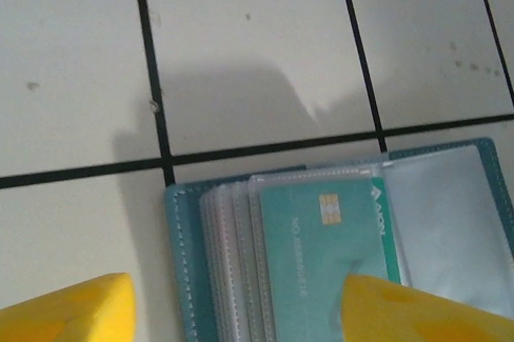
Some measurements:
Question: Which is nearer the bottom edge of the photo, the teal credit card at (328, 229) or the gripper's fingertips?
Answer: The gripper's fingertips.

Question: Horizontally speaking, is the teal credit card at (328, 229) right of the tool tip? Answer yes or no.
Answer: Yes.

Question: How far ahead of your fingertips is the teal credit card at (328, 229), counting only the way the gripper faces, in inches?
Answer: 2.1

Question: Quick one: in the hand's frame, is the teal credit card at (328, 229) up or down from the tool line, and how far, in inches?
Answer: down: 1.0

